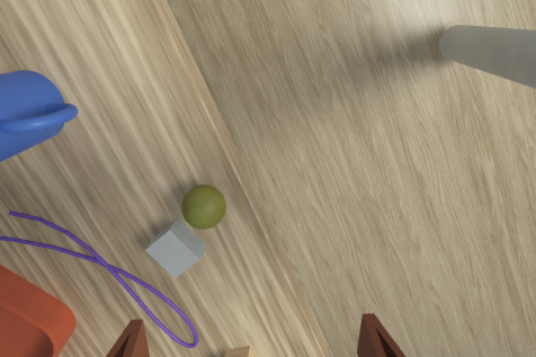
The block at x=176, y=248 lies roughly 255 millimeters from the fingertips.
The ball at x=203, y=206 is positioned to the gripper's left.
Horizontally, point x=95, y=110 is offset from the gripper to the left.
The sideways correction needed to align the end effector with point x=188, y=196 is 53 millimeters left.
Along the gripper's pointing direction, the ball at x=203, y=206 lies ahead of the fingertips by 195 millimeters.
